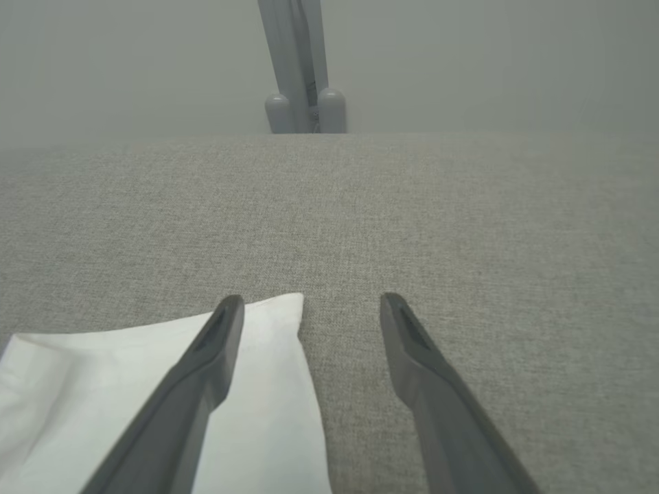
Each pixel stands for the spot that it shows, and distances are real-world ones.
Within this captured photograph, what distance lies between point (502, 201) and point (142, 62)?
0.509 m

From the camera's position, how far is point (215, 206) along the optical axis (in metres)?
0.193

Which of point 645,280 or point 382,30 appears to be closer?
point 645,280

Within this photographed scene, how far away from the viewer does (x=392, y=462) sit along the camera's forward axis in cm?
11.2

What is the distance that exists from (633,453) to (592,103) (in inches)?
17.47

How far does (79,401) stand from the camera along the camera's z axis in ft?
0.394

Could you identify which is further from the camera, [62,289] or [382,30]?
[382,30]

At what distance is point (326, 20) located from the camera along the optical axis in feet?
1.294

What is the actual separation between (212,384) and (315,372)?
0.202 feet

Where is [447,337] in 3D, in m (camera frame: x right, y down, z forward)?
(0.047, 0.036, 0.138)

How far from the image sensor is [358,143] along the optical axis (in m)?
0.227

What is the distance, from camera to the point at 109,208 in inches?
7.88

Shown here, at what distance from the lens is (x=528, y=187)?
190 millimetres

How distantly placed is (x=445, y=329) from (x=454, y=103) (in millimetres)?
402

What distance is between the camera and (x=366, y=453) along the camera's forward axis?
4.50 inches

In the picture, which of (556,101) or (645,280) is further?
(556,101)

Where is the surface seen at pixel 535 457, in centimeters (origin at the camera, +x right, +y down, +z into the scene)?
(6.7, 6.9, 11.2)

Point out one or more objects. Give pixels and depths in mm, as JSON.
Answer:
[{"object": "grey post", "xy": [294, 71], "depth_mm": 451}]
